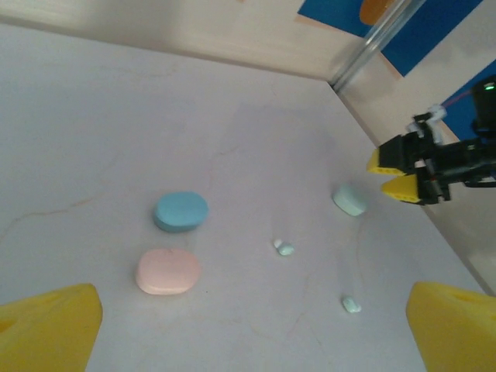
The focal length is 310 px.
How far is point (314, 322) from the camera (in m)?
0.36
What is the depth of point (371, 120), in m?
0.81
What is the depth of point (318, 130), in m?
0.64
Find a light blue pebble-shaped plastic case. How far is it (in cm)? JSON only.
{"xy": [180, 212], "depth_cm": 32.8}
